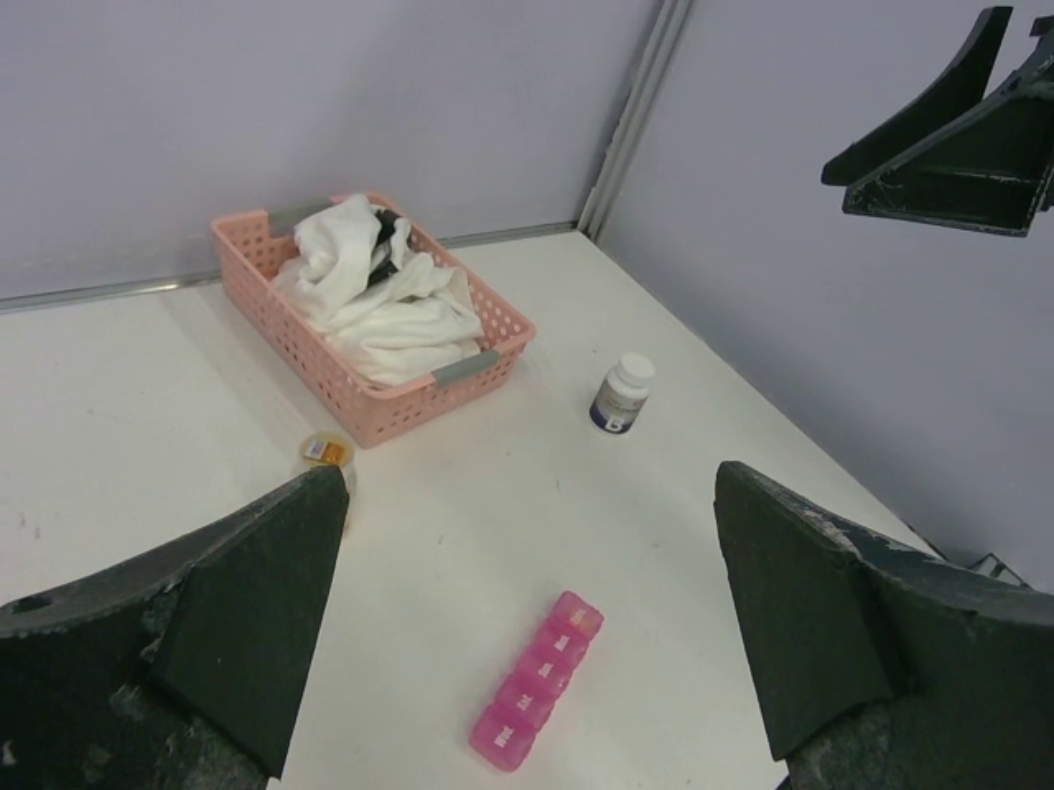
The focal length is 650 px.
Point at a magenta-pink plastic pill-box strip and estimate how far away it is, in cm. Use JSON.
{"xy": [511, 723], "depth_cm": 43.9}
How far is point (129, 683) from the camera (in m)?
0.07
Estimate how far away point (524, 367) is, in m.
0.75
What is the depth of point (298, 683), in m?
0.12
